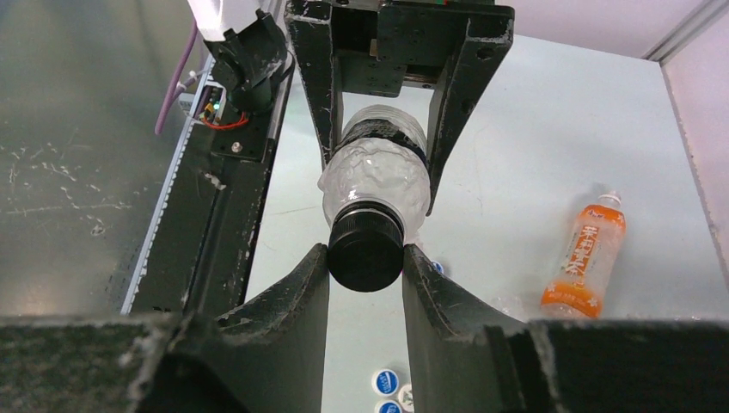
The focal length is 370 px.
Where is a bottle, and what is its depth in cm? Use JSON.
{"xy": [373, 181], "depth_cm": 17.0}
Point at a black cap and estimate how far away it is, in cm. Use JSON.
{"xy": [365, 253], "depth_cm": 13.7}
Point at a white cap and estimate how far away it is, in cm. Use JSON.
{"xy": [401, 395], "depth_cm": 42.6}
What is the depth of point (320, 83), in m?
0.191
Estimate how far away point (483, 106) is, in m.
0.628
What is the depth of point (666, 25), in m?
0.709
